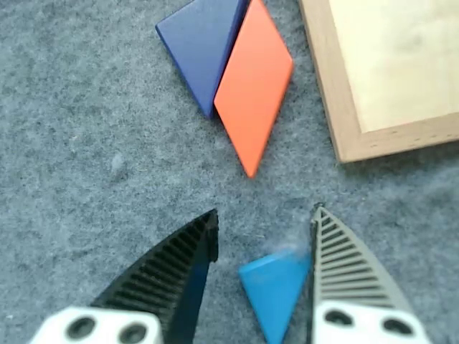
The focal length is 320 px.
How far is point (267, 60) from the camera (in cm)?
12.4
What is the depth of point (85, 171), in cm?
14.4
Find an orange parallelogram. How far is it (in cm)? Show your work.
Pixel: (257, 74)
Endpoints: (222, 76), (283, 98)
Span in the image = √((283 − 222)² + (98 − 76)²) = 65 px
Real span ≈ 2.5 cm
Depth = focal length × real span / span in the image = 320 × 2.5 / 65 = 12.3 cm
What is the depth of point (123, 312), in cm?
7.5
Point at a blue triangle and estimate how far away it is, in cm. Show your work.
Pixel: (198, 35)
Endpoints: (160, 37), (227, 58)
Span in the image = √((227 − 160)² + (58 − 37)²) = 70 px
Real span ≈ 2.9 cm
Depth = focal length × real span / span in the image = 320 × 2.9 / 70 = 13.3 cm
